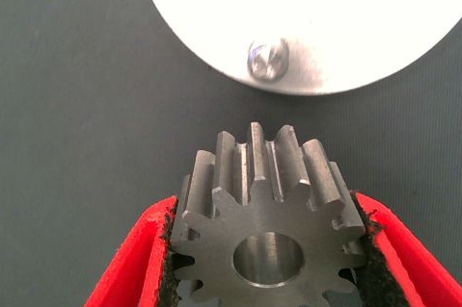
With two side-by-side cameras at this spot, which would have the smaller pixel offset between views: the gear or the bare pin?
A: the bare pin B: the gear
A
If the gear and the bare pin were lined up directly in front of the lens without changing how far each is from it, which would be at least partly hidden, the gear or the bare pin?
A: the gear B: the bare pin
B
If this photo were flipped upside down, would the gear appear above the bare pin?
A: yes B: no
A
